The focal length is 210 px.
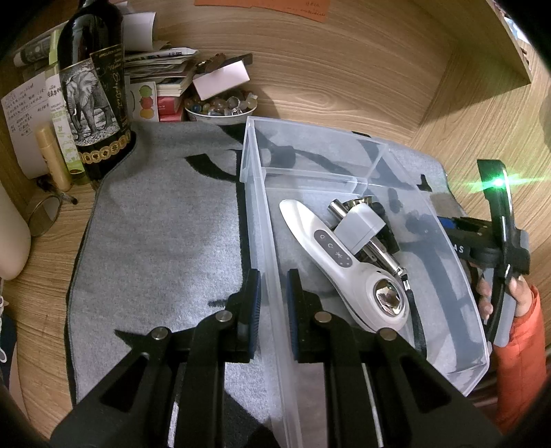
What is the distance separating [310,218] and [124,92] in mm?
227

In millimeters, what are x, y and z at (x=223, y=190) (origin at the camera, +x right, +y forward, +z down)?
(-55, 213, -34)

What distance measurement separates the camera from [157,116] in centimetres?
21.2

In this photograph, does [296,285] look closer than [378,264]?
Yes

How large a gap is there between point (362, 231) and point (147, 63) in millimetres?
275

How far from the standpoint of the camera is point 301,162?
0.22m

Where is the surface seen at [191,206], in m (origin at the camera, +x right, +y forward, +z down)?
(-0.081, 0.191, -0.016)

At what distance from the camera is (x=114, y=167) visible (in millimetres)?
166

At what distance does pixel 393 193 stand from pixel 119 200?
0.29 meters

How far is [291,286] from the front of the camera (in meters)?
0.10

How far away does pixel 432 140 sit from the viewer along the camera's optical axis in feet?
1.23

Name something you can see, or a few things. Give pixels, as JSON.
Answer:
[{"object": "clear plastic bin", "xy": [448, 248]}]

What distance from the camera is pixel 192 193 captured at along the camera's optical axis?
0.658ft

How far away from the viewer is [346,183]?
24.6 cm

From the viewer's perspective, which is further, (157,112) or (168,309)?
(157,112)

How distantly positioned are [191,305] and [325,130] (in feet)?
0.63

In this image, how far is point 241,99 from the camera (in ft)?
0.89

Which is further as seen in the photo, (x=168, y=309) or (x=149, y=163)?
(x=149, y=163)
